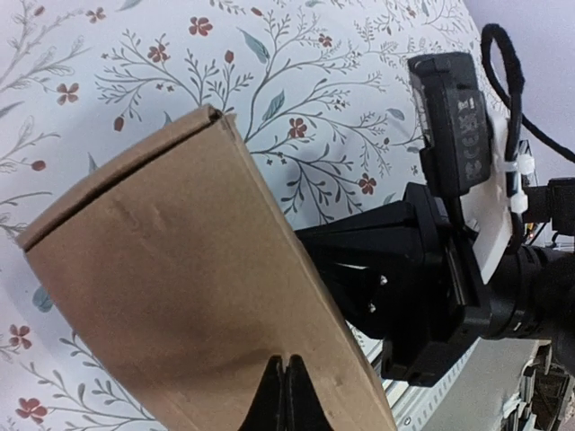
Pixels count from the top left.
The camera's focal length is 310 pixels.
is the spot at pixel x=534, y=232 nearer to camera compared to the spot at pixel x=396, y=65 nope
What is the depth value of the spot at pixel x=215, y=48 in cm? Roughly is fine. 18 cm
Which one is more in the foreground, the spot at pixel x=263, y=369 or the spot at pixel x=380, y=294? the spot at pixel x=263, y=369
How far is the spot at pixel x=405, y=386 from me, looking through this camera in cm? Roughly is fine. 26 cm
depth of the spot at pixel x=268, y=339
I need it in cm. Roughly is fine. 10 cm
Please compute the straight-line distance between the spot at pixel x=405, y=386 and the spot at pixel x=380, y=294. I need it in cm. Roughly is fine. 19 cm
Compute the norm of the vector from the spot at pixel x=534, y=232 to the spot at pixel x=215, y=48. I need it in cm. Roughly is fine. 64 cm
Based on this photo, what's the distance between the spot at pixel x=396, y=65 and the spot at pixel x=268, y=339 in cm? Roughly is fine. 28 cm
